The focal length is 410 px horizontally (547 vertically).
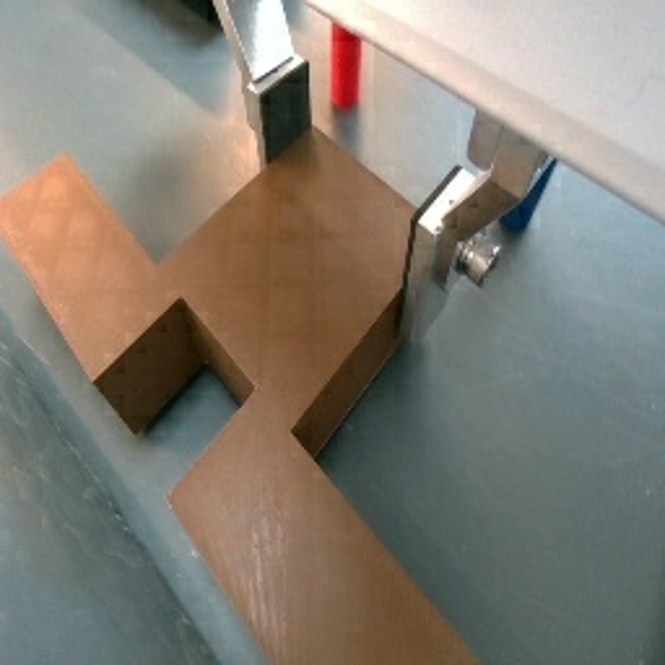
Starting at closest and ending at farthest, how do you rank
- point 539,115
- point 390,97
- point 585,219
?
point 539,115 < point 585,219 < point 390,97

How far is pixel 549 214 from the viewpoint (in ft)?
0.59

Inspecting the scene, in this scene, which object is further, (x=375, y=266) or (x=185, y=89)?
(x=185, y=89)

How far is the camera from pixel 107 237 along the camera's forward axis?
0.455 feet

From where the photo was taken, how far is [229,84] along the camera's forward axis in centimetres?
21.8

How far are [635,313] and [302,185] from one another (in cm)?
13.6

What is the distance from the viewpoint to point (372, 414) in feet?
0.47

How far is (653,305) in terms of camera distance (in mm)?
161

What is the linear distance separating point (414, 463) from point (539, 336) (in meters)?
0.07

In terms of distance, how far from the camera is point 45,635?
0.10 metres

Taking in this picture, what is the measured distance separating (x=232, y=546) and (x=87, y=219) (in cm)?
10.2

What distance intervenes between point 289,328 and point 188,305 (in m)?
0.03

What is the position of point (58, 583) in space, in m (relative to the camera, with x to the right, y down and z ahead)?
(-0.070, 0.049, 0.105)

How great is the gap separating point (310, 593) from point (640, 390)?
0.437 ft

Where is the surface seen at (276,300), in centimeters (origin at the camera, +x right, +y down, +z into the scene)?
(-1.5, -0.8, 12.8)

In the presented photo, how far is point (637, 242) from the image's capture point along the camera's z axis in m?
0.17

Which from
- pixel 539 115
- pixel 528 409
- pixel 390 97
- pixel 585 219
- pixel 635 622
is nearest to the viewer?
pixel 539 115

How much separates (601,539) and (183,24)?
0.28 meters

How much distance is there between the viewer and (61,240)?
13.8 cm

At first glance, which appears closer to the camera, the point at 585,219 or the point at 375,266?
the point at 375,266

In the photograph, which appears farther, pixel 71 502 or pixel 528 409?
pixel 528 409

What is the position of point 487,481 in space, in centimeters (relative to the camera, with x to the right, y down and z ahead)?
(5.4, 3.7, 13.4)

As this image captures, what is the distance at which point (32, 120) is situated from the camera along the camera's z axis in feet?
0.68
